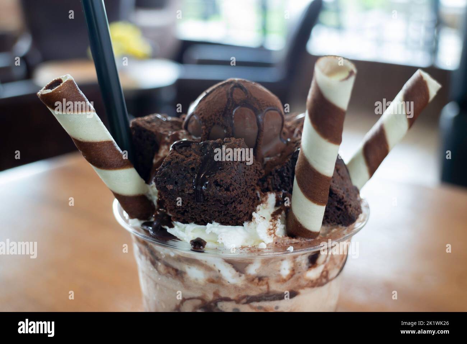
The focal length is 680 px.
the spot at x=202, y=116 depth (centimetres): 28.6
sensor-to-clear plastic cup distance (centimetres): 25.9
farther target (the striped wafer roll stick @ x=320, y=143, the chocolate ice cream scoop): chocolate ice cream scoop
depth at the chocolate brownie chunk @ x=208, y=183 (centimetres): 25.4
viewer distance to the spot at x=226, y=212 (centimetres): 25.8
